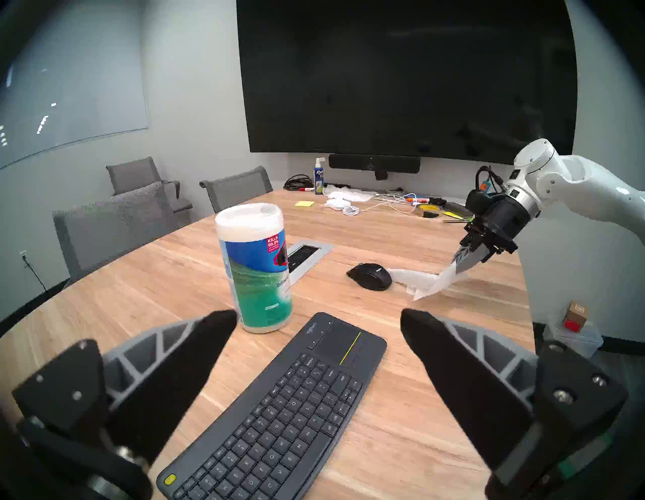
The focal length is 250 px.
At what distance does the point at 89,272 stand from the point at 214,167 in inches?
54.41

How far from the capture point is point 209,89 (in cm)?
164.6

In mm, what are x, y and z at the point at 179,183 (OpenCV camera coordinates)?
(-1356, -618, 2225)

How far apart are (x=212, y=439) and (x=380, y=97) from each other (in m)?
1.290

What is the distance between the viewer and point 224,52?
4.761ft

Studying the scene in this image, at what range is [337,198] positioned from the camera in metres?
1.229

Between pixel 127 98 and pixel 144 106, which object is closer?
pixel 127 98

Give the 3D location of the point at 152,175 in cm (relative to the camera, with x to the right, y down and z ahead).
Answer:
(-164.8, -71.5, 221.7)

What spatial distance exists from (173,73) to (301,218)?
6.247ft

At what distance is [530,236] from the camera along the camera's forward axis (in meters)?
1.083

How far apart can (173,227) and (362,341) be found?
3.175 feet

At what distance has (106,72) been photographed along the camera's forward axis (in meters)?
1.647

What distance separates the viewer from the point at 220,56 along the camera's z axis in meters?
1.481

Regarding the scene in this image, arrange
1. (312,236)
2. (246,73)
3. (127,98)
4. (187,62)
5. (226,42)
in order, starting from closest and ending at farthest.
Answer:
(312,236)
(246,73)
(226,42)
(187,62)
(127,98)

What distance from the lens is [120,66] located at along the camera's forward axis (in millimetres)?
1735

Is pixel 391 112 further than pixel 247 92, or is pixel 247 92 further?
pixel 247 92

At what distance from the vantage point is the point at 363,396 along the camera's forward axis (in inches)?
12.78

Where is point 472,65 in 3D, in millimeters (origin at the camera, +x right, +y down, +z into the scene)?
(611, -737, 836)

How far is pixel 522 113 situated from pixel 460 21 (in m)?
0.450

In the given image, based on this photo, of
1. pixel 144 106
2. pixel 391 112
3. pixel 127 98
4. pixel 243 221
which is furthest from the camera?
pixel 144 106

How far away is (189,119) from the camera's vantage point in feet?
6.111

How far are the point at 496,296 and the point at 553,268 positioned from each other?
99.0 centimetres

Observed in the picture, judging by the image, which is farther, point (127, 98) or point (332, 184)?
point (127, 98)
